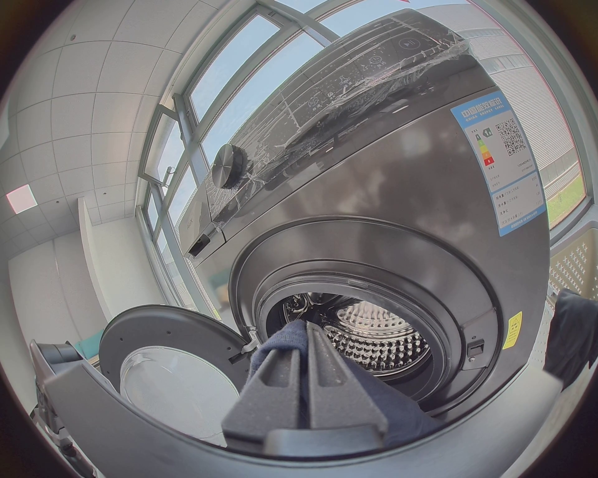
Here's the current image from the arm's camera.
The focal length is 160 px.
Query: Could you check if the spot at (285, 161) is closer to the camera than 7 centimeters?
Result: No.
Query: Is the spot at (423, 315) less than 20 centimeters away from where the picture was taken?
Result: Yes.
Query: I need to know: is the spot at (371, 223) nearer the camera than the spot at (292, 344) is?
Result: No.
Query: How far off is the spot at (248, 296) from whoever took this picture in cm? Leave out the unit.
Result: 28
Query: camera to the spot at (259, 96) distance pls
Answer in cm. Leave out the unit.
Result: 99
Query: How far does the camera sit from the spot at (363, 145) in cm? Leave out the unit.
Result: 12
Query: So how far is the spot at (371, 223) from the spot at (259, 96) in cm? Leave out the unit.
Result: 145
